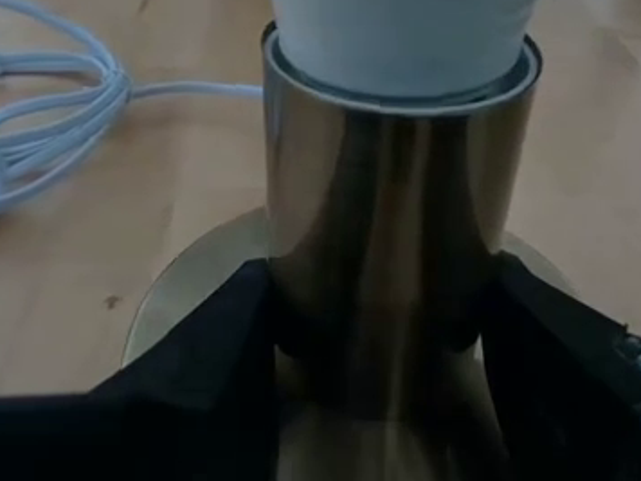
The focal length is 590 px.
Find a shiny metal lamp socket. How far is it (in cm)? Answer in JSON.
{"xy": [388, 168], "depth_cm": 7.4}
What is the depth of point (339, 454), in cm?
9.5
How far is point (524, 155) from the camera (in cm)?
27.5
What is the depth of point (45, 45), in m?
0.331
